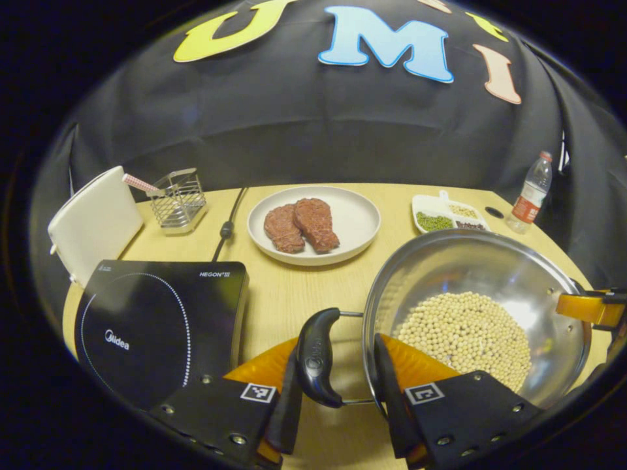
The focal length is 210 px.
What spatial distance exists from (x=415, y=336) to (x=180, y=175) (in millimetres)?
493

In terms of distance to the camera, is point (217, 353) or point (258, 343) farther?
point (258, 343)

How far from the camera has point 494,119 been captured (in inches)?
14.64

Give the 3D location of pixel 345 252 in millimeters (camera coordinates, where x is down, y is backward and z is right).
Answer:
(25, -256, 39)

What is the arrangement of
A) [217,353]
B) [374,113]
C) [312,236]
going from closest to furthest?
[217,353] → [312,236] → [374,113]

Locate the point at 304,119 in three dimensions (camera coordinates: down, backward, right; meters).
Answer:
(-0.311, -0.431, -0.033)

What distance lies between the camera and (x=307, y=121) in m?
0.434

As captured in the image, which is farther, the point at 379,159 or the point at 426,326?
the point at 379,159

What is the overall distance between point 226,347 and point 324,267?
175mm

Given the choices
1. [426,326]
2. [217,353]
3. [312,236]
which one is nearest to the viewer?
[217,353]

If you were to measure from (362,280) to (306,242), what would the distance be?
0.109m

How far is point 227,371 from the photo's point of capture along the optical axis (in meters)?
0.116

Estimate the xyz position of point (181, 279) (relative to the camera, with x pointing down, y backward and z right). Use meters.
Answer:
(0.051, -0.186, -0.141)

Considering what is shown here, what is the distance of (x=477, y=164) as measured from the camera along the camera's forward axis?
48.0cm

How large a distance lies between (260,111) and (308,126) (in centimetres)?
12.7

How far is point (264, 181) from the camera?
0.537 meters

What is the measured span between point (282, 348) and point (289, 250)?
0.184m

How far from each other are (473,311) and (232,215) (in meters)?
0.427

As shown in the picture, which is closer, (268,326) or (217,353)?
(217,353)

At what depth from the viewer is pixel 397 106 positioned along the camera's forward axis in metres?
0.403

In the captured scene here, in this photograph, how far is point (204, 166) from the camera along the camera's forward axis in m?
0.481

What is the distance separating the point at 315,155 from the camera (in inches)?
19.58

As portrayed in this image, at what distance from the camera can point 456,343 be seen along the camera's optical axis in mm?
150
